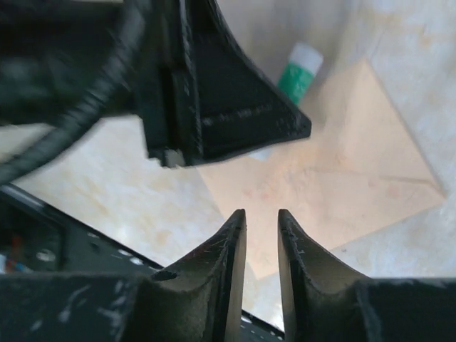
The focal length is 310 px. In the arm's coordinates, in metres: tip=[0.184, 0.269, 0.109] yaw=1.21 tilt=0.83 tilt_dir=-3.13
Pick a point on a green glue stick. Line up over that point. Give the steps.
Green glue stick: pixel (304, 64)
Spot straight below the gripper: (309, 187)
Gap right in the picture ≈ 0.007 m
Gap up in the picture ≈ 0.082 m
Picture right, in the arm's axes = (cos(yaw), sin(yaw)) = (cos(1.21), sin(1.21)) = (0.353, 0.936)
Picture up, in the arm's axes = (-sin(yaw), cos(yaw)) = (-0.936, 0.353)
Move = gap right × picture right + gap up × picture up = 0.007 × (0.353, 0.936) + 0.082 × (-0.936, 0.353) = (-0.074, 0.035) m
Goal = tip + move = (0.184, 0.269) + (-0.074, 0.035) = (0.110, 0.304) m
Length of the move = √((-0.074)² + 0.035²) = 0.082 m
Lined up to begin with (within 0.02 m)? 0.082 ≥ 0.02, so no
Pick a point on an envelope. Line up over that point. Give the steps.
Envelope: pixel (350, 178)
Spot straight below the gripper: (309, 187)
Gap right in the picture ≈ 0.031 m
Gap up in the picture ≈ 0.008 m
Picture right, in the arm's axes = (cos(yaw), sin(yaw)) = (cos(1.21), sin(1.21)) = (0.353, 0.936)
Picture up, in the arm's axes = (-sin(yaw), cos(yaw)) = (-0.936, 0.353)
Move = gap right × picture right + gap up × picture up = 0.031 × (0.353, 0.936) + 0.008 × (-0.936, 0.353) = (0.003, 0.032) m
Goal = tip + move = (0.184, 0.269) + (0.003, 0.032) = (0.187, 0.301) m
Length of the move = √(0.003² + 0.032²) = 0.032 m
Lined up to begin with (within 0.02 m)? 0.032 ≥ 0.02, so no
